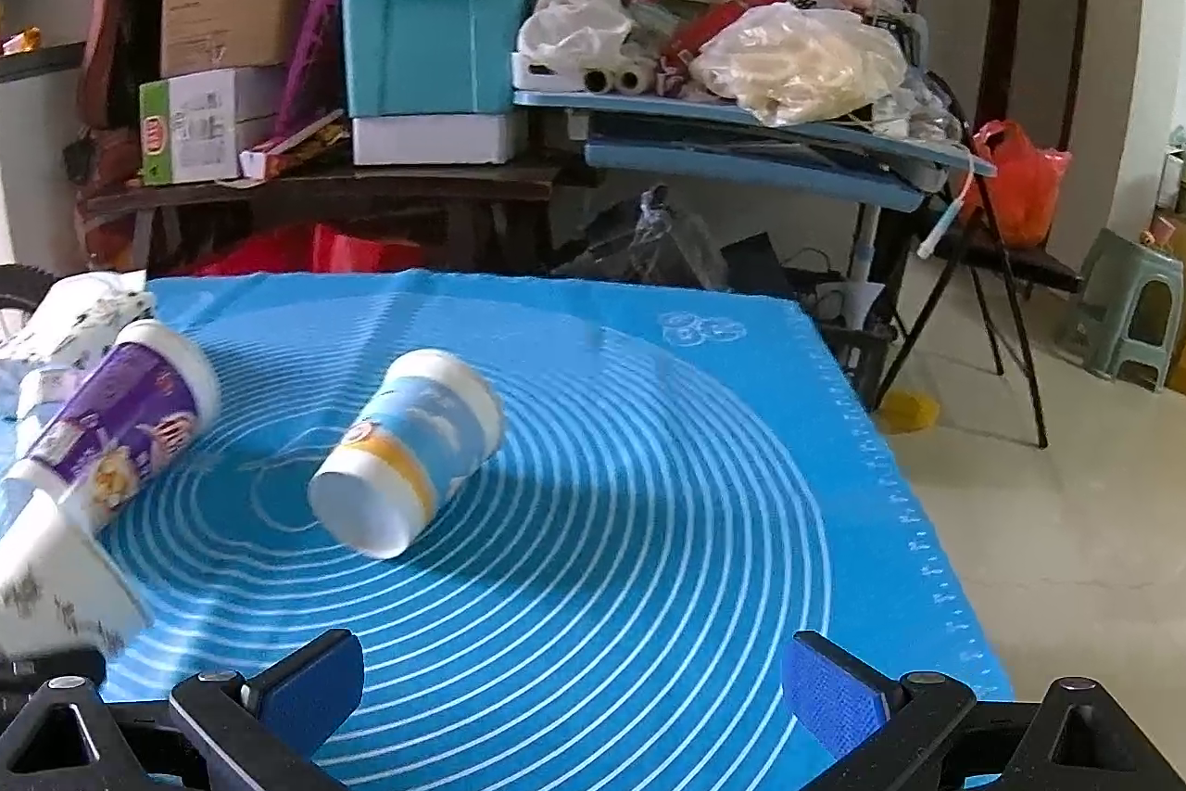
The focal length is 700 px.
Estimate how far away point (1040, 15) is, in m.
2.05
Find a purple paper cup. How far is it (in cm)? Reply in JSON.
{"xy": [149, 399], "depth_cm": 29.8}
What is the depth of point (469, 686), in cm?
24.0
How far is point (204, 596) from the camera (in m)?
0.26
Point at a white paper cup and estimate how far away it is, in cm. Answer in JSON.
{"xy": [433, 424], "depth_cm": 29.2}
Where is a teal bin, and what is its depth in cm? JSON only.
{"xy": [427, 30], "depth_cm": 88.3}
